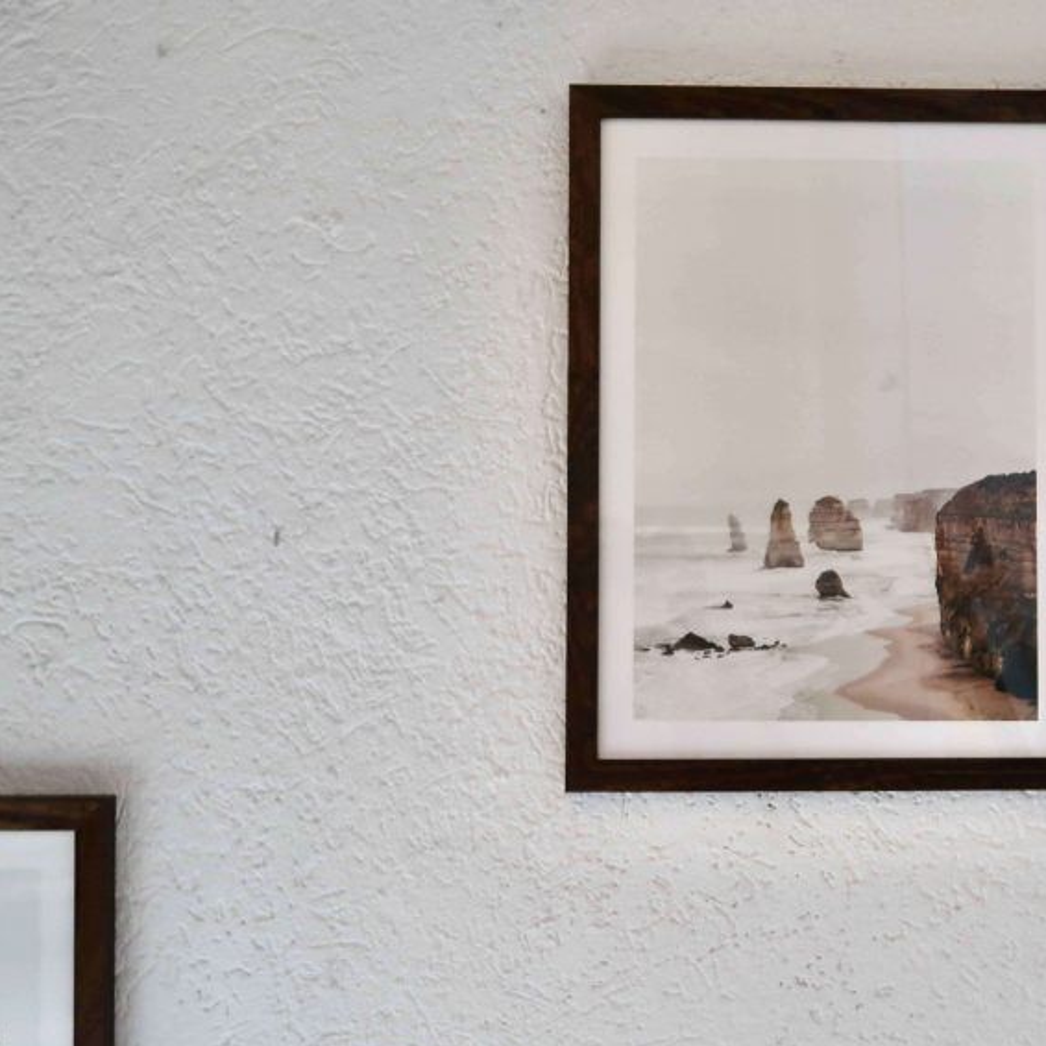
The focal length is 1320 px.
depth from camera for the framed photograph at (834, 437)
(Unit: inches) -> about 31.4 in
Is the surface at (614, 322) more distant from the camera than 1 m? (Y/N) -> N
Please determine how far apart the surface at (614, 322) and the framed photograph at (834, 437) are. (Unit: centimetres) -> about 15.0 cm
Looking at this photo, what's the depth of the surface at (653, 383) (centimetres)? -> about 79.3 cm
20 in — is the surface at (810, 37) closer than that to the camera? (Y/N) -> N
